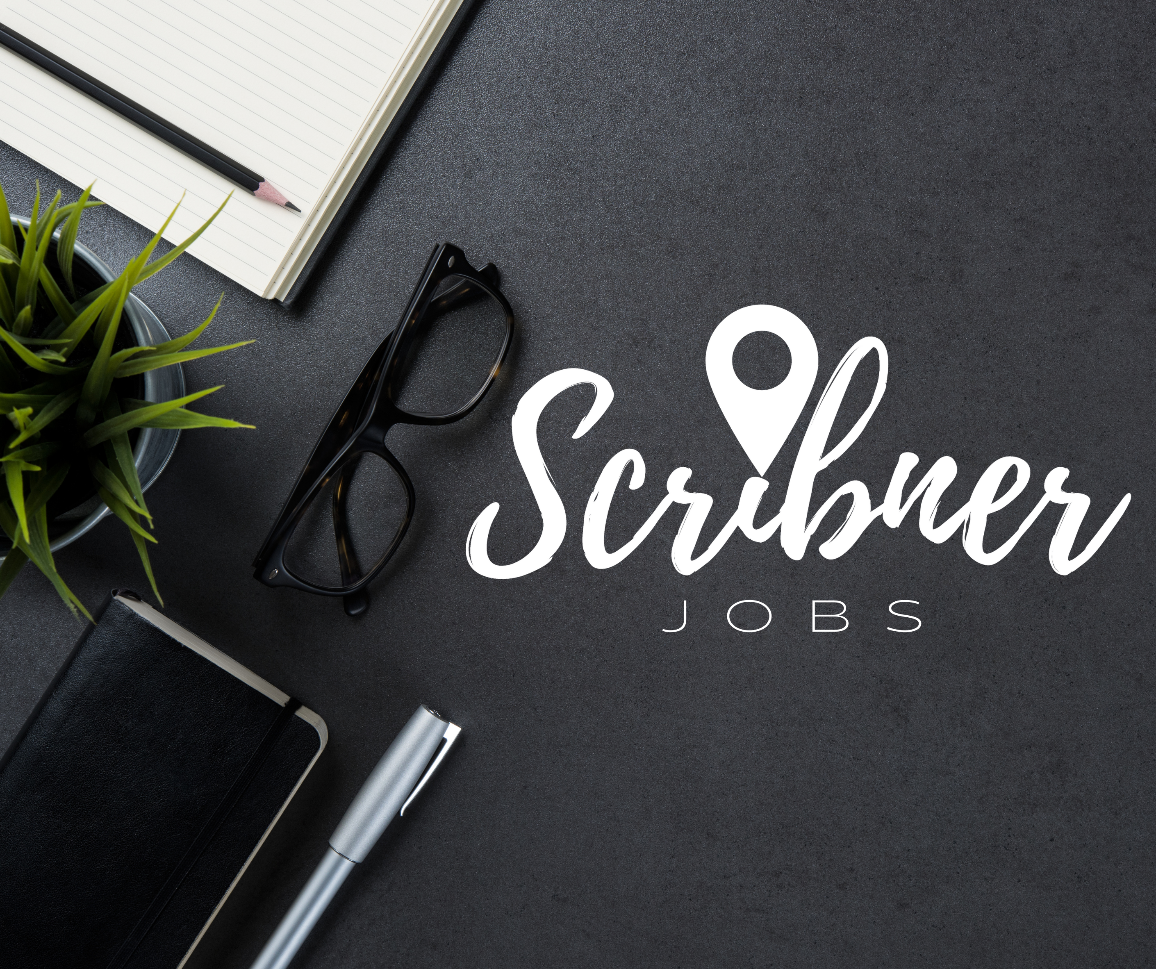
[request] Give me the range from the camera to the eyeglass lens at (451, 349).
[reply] 41.1 cm or so.
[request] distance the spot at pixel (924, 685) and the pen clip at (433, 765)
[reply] Looks like 18.3 cm.
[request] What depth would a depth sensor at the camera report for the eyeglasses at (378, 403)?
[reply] That's 38.9 cm.
